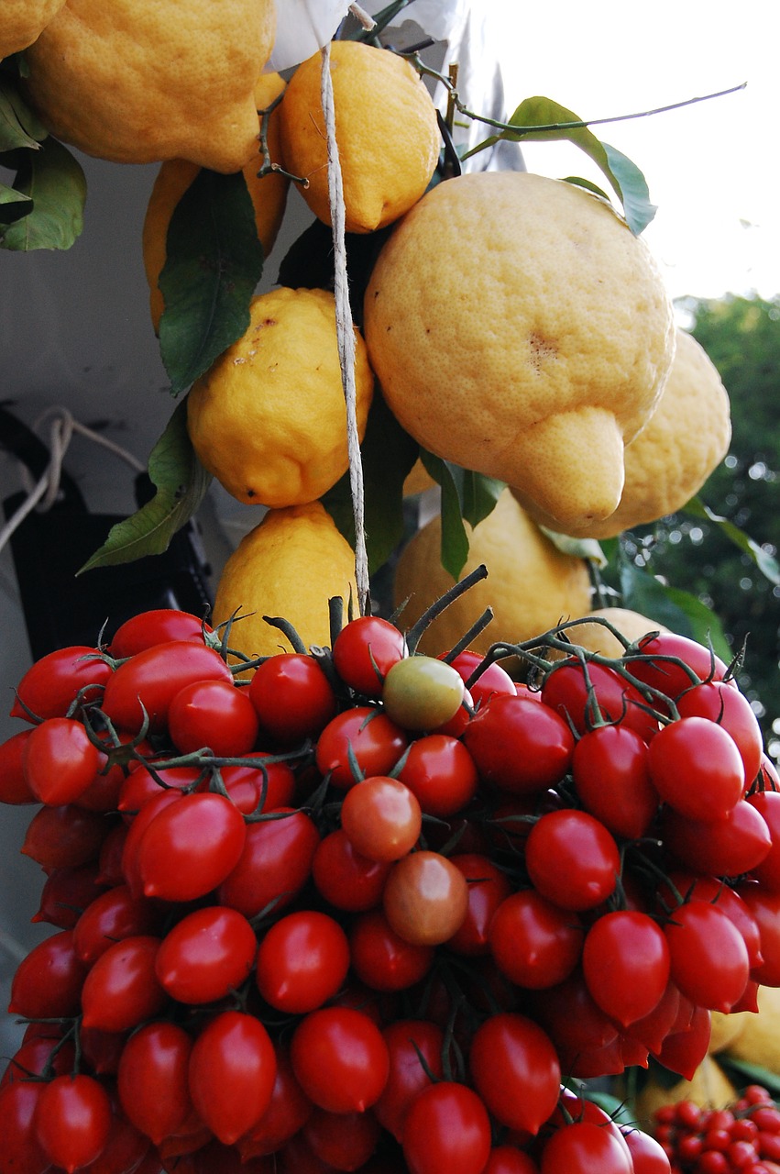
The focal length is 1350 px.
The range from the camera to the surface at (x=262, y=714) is 42.6 cm.
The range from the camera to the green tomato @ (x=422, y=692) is 39.6 cm.
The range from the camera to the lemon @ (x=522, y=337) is 55.7 cm.
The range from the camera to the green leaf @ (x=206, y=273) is 59.8 cm.
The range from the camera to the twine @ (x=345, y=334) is 52.0 cm.
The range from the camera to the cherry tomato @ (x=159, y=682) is 42.1 cm.
